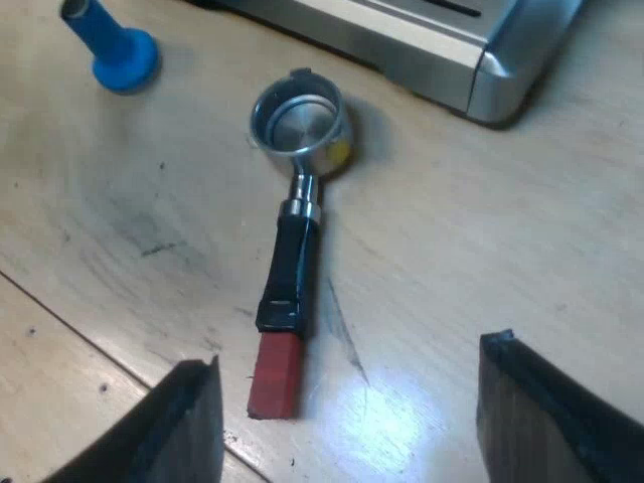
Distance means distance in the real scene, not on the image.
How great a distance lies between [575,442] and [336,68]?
14.61 inches

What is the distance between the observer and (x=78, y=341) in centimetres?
39.8

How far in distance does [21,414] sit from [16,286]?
0.09m

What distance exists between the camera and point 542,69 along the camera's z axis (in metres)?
0.39

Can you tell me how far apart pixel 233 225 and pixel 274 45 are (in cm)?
13.7

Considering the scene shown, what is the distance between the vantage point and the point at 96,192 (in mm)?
432

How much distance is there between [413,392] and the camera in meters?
0.34

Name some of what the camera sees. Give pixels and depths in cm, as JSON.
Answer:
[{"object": "holder", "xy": [300, 123], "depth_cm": 39.3}, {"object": "blue tamper", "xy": [119, 45], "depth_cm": 43.1}]

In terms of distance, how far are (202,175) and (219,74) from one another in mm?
79

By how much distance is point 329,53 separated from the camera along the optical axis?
1.390 ft

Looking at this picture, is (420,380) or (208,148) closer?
(420,380)

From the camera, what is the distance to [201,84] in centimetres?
44.2

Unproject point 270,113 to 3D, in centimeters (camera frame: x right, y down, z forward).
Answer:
(-3.9, -8.8, 38.8)

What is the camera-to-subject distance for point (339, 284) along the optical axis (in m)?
0.37

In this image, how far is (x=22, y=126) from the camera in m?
0.47

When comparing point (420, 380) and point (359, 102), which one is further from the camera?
point (359, 102)

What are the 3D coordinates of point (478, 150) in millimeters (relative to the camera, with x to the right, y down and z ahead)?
(90, -63, 377)
